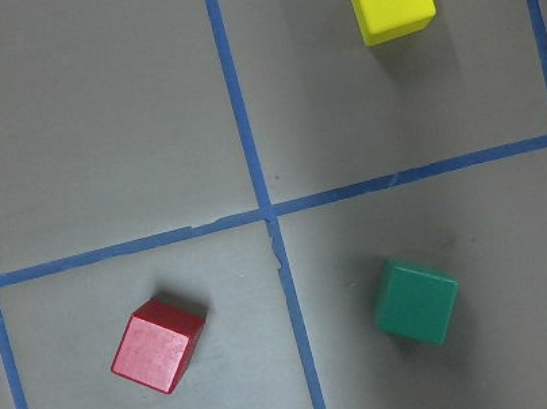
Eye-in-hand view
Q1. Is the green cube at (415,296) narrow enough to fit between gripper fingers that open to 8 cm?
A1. Yes.

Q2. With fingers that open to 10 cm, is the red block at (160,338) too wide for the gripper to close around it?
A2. No.

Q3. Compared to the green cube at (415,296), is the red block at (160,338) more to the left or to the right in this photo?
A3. Left.

